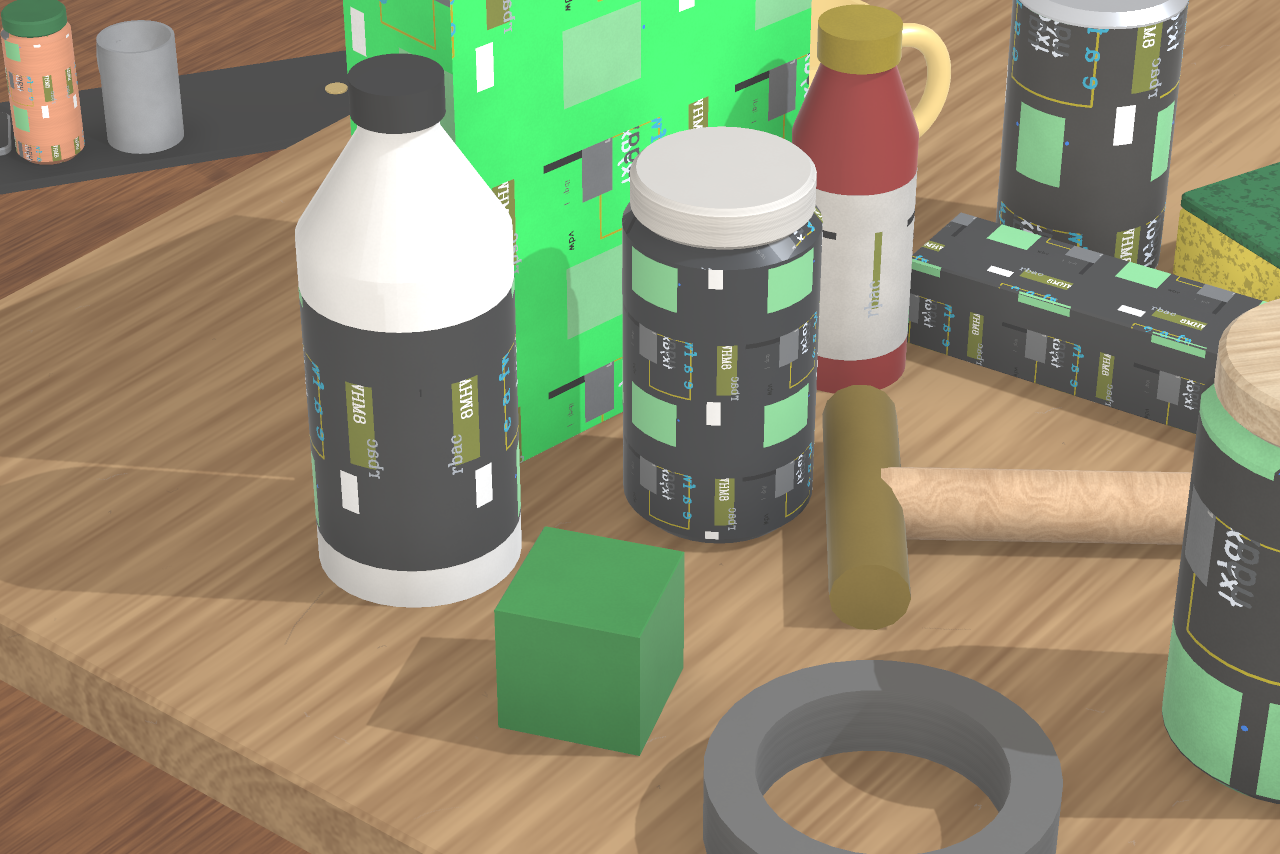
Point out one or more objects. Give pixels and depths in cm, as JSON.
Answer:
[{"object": "hammer", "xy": [960, 507], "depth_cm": 97.2}, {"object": "jar", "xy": [720, 333], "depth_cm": 93.4}]

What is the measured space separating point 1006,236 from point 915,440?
3.99 inches

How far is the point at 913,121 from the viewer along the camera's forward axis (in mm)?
1027

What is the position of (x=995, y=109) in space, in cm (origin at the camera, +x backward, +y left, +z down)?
(-126.5, -15.7, -14.0)

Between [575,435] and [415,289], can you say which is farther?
[575,435]

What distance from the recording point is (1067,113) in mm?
1084

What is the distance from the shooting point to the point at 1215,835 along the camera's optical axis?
860mm

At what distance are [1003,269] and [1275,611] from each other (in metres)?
0.271

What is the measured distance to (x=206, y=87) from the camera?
269.0 centimetres

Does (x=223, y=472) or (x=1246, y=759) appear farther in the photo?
(x=223, y=472)

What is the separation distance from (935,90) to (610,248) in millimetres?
233

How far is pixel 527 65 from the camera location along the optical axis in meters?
0.948

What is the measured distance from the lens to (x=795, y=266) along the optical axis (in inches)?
36.67

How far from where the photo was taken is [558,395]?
3.371 ft

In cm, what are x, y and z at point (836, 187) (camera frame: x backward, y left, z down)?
(-102.2, -7.0, -8.6)

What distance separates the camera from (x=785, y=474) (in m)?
0.975

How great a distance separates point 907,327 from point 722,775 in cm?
27.7

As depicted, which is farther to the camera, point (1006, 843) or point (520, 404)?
point (520, 404)
